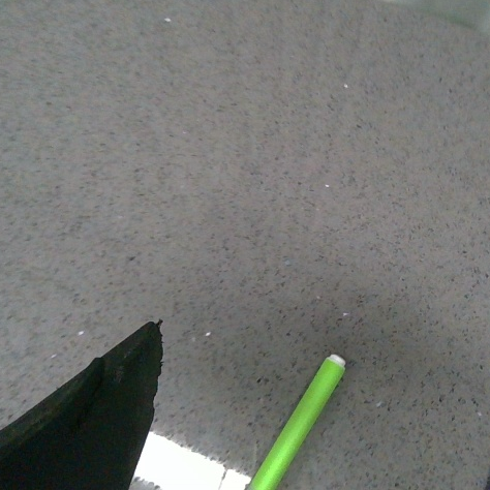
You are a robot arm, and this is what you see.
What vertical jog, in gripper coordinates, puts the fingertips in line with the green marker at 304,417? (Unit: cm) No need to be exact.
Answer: Down 16 cm.
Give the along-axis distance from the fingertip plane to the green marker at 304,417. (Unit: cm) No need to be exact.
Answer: About 10 cm.
